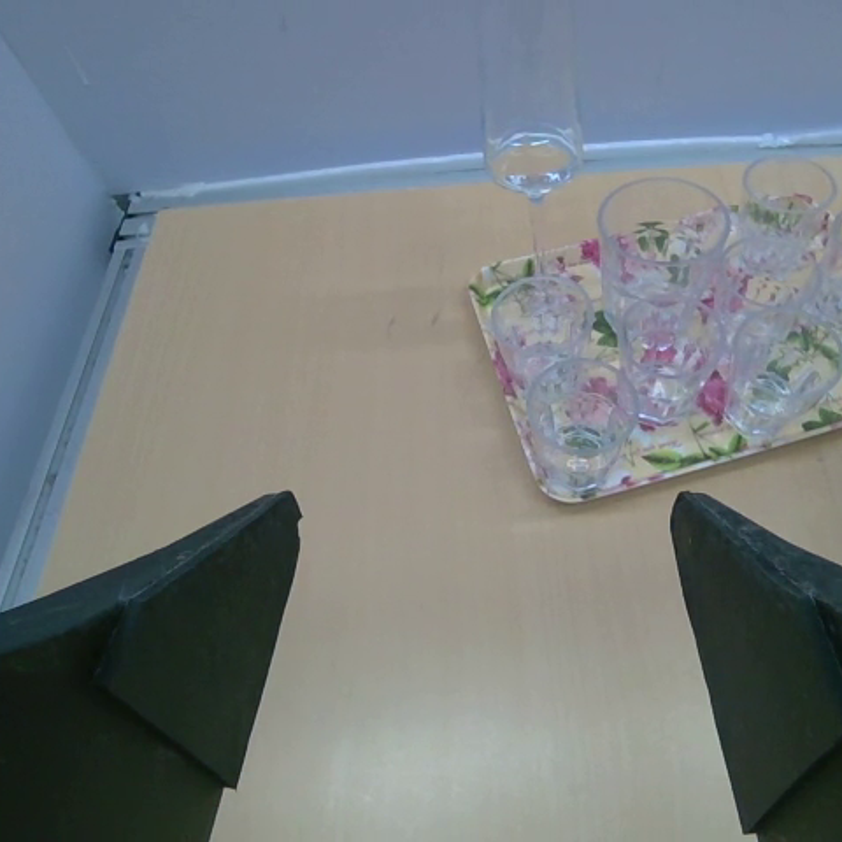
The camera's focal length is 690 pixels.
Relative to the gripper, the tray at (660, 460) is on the right.
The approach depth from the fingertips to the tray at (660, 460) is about 18.4 centimeters.
